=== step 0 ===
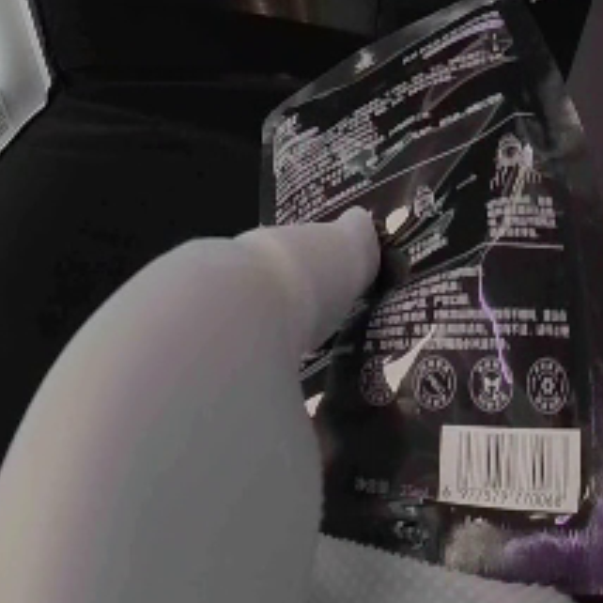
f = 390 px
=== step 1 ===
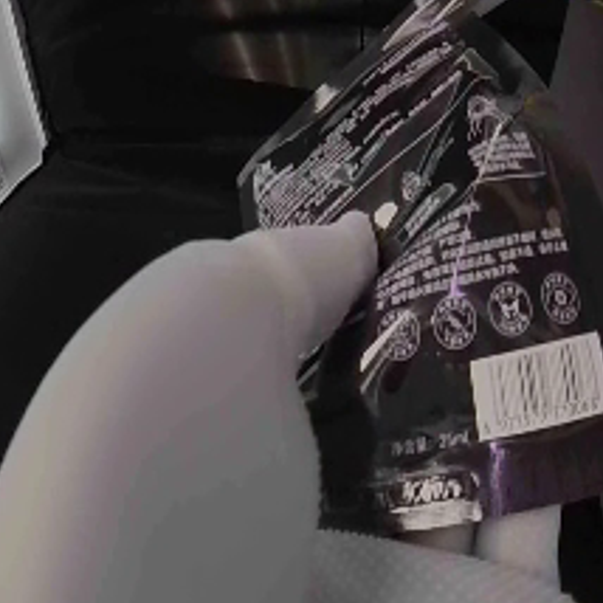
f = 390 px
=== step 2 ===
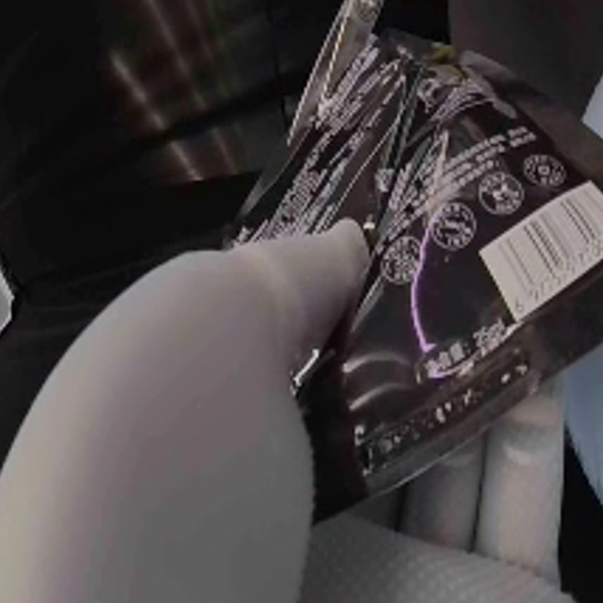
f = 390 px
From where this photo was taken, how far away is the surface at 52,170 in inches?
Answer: 44.1
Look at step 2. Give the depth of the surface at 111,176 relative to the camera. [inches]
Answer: 45.1
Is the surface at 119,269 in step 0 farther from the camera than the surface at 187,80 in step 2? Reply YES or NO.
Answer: NO
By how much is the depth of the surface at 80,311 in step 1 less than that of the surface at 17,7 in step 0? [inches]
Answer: 5.7
